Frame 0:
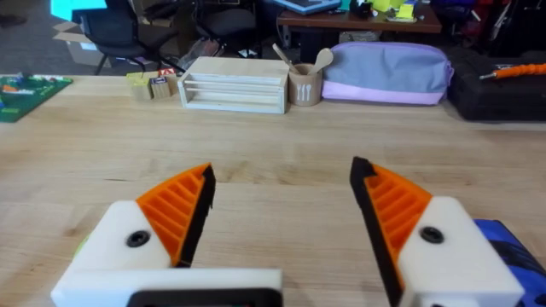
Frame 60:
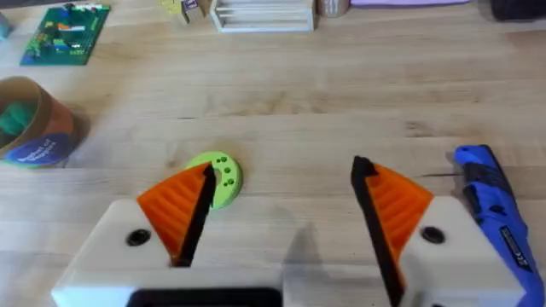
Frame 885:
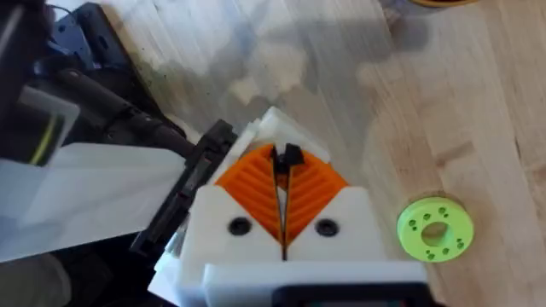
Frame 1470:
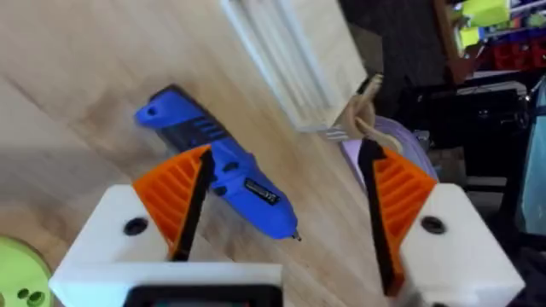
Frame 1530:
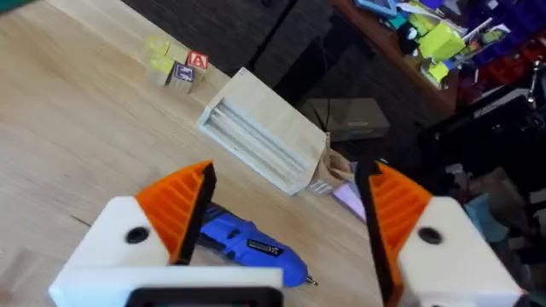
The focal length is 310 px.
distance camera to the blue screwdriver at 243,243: 37.3 centimetres.
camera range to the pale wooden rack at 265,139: 47.5 centimetres.
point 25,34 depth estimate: 40.9 centimetres.
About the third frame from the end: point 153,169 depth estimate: 19.4 centimetres.
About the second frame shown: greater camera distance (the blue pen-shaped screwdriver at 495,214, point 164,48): Point 164,48.
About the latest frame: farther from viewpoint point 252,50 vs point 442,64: Point 252,50.
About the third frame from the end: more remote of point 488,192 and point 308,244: Point 488,192.
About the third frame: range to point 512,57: 35.1 centimetres.
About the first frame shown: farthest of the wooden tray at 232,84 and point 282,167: The wooden tray at 232,84.
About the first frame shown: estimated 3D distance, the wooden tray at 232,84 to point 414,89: 32.3 centimetres.
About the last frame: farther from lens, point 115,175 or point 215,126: Point 215,126.
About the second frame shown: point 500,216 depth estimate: 37.8 centimetres.
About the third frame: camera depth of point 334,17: 35.2 centimetres.
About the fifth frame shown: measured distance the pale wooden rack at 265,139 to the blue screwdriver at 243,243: 16.4 centimetres.
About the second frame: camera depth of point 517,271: 35.2 centimetres.
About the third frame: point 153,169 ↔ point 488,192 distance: 40.2 centimetres.
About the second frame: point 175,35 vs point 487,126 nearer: Point 487,126.
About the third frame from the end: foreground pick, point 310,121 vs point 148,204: Point 148,204.
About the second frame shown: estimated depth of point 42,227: 49.9 centimetres.
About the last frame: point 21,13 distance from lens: 42.1 centimetres.
